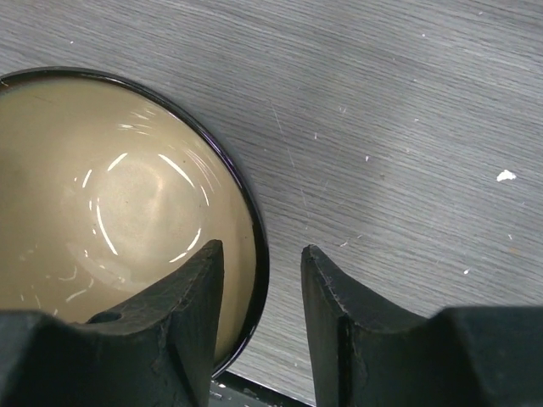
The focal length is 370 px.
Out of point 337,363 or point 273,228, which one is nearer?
point 337,363

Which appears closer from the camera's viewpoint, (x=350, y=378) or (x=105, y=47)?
(x=350, y=378)

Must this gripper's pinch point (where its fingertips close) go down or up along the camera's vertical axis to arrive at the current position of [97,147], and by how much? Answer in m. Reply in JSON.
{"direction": "up", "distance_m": 0.044}

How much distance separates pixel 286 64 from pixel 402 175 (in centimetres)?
9.9

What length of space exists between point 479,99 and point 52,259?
0.796 ft

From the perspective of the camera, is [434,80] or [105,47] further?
[105,47]

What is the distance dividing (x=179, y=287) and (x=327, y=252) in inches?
6.12

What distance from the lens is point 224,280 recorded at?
143mm

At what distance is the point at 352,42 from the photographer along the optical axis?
0.221 meters

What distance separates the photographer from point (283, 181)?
23.6cm

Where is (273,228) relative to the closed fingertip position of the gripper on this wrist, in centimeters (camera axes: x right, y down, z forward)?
(0.5, -0.4, 9.2)

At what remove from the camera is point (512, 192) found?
0.721 ft

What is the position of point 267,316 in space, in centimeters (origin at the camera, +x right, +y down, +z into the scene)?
(-0.3, 7.7, 24.8)

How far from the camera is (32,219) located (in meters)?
0.153

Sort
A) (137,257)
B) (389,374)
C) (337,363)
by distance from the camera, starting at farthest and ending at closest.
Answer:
(137,257)
(337,363)
(389,374)

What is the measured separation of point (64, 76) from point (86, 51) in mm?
159

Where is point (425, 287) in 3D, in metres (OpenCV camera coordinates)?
(0.098, 0.053, 0.233)

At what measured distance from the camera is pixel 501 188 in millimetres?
220

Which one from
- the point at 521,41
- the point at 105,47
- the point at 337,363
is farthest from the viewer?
the point at 105,47

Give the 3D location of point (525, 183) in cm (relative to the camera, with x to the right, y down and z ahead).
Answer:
(15.2, -1.2, 21.8)

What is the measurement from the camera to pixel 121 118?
0.450ft

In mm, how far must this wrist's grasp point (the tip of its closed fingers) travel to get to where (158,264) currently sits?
57

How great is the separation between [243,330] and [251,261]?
0.99 inches

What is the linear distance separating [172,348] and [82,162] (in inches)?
4.58

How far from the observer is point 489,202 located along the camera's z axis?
22.2cm

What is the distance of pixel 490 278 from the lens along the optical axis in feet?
0.745

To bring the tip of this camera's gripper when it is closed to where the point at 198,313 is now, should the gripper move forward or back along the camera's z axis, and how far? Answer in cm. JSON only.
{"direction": "back", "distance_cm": 5.7}
